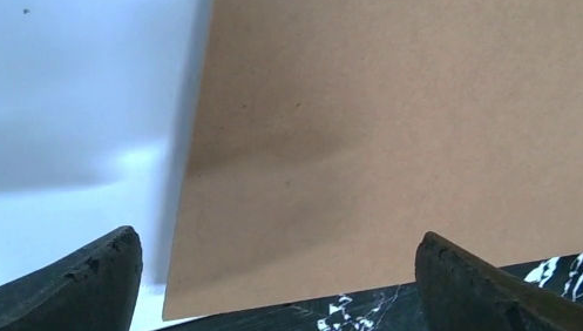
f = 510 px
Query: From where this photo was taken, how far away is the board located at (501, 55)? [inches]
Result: 7.4 in.
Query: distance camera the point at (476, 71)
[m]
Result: 0.188 m.
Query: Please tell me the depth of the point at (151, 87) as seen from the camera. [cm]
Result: 14.7 cm.
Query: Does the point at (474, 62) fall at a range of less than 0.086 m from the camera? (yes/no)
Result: No.
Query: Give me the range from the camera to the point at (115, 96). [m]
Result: 0.145 m.
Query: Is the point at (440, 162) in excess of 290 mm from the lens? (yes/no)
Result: No.
